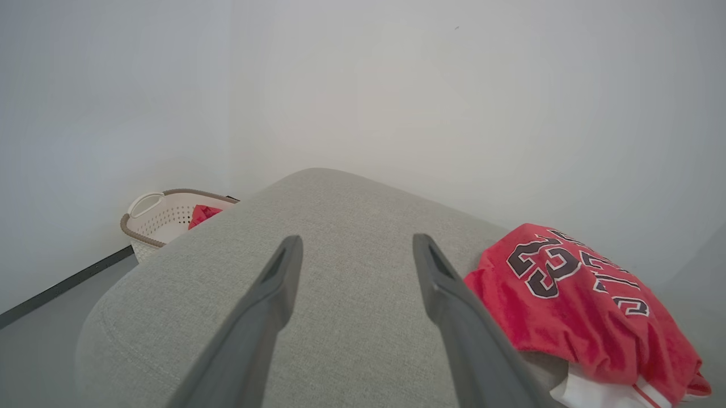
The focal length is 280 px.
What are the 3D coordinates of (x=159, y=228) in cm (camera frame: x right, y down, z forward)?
(-57.3, 3.3, 76.7)

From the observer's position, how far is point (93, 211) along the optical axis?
615mm

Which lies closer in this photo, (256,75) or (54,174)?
(54,174)

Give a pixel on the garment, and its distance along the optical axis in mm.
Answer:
[567,306], 279 mm

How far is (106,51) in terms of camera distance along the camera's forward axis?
0.53 meters

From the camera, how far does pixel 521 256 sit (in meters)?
0.35

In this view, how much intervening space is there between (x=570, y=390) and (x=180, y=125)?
0.96m

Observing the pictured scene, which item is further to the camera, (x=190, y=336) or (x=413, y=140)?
(x=413, y=140)

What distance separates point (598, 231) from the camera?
2.292ft

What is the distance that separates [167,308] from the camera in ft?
0.89

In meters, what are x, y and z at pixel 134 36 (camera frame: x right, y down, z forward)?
(-0.493, -0.391, 0.571)

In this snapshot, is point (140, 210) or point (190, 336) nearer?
point (190, 336)

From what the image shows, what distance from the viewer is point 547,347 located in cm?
25.8

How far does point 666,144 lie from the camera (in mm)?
579

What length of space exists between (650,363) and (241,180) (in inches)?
41.29

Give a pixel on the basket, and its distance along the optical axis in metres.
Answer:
(153, 217), 0.746 metres

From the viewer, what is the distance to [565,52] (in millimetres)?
570

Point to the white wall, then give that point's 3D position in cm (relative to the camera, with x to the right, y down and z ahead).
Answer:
(397, 85), at (8.7, -33.3, 69.7)

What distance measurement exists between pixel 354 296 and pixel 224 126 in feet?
2.76

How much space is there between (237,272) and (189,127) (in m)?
0.68
